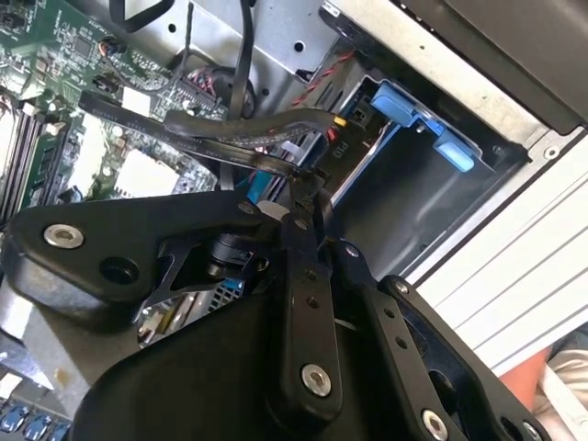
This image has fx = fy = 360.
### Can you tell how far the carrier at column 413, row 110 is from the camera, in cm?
14.0 cm from the camera.

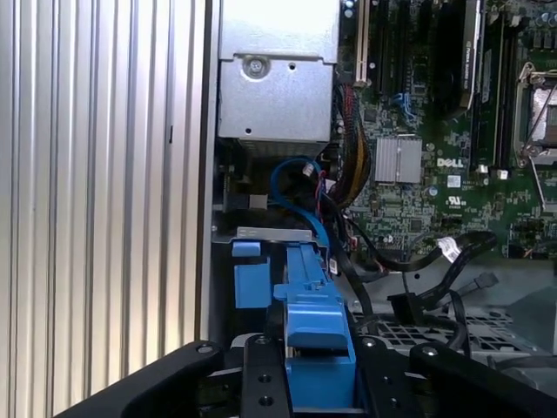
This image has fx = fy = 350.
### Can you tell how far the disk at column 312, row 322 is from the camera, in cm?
11.1 cm from the camera.

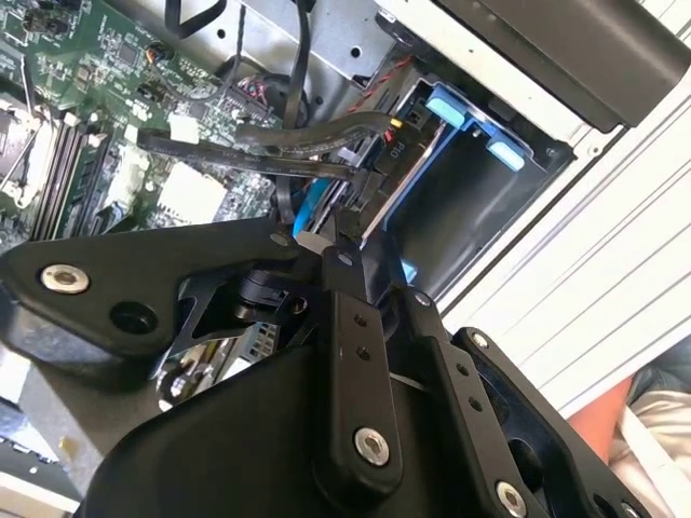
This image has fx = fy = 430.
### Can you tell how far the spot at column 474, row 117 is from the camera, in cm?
18.0 cm from the camera.

